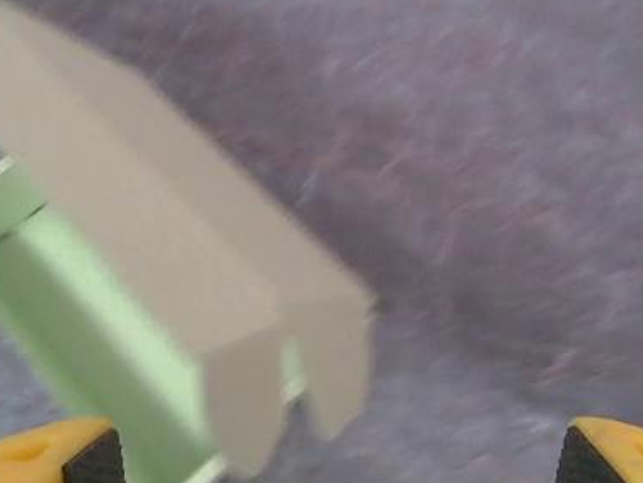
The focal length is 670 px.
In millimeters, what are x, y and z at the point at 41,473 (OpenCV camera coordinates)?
(-31, 25, 75)

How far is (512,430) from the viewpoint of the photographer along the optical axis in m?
0.278

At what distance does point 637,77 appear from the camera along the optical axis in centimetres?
33.6

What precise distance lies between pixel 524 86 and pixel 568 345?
0.433 feet

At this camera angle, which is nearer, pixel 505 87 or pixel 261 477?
pixel 261 477

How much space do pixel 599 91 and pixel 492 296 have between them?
12.6 cm

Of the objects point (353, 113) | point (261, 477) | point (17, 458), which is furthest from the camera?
point (353, 113)

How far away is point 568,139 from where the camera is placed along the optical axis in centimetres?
32.4

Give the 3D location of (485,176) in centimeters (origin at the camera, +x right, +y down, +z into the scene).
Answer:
(7.9, -3.1, 31.6)

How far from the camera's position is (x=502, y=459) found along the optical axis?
274mm

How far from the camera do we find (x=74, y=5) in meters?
0.348

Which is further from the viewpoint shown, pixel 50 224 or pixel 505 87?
pixel 505 87

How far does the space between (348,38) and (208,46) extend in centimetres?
7.3

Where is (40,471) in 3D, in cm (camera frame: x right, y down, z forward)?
(-3.1, 2.5, 7.5)

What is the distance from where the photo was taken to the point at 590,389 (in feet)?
0.929

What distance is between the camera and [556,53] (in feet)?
1.118

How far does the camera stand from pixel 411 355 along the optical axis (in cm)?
28.8

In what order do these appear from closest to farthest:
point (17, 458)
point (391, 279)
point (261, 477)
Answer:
point (17, 458)
point (261, 477)
point (391, 279)

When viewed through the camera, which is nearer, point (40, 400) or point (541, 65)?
point (40, 400)

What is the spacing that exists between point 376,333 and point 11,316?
154mm

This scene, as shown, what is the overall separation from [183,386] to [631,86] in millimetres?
264

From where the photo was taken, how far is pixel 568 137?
1.063 ft

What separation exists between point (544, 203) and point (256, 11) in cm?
17.9
